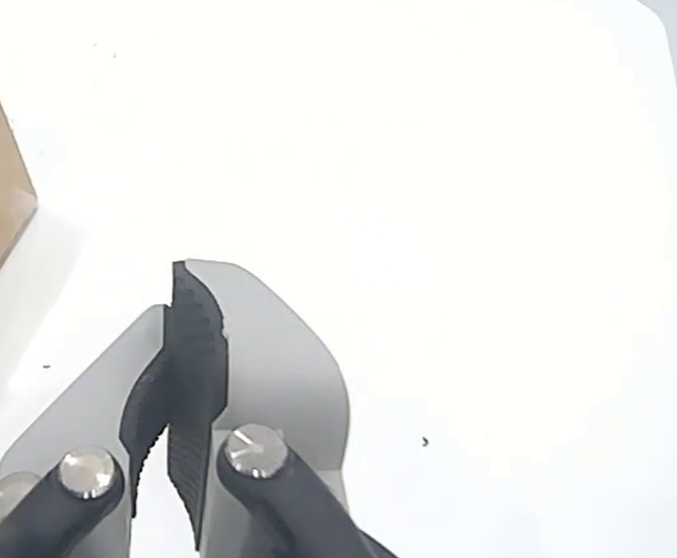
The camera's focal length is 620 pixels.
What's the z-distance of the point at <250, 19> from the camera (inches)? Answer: The estimated depth of the point at <250, 19> from the camera is 17.7 inches.
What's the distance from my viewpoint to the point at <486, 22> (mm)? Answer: The point at <486, 22> sits 464 millimetres from the camera.
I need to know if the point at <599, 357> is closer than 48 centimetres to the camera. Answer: Yes.
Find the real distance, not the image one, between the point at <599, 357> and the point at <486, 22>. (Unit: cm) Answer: The direct distance between the point at <599, 357> and the point at <486, 22> works out to 26.6 centimetres.
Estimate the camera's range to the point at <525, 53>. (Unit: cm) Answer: The point at <525, 53> appears at a camera distance of 44.5 centimetres.
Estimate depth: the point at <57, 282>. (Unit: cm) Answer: The distance between the lens and the point at <57, 282> is 29.2 centimetres.
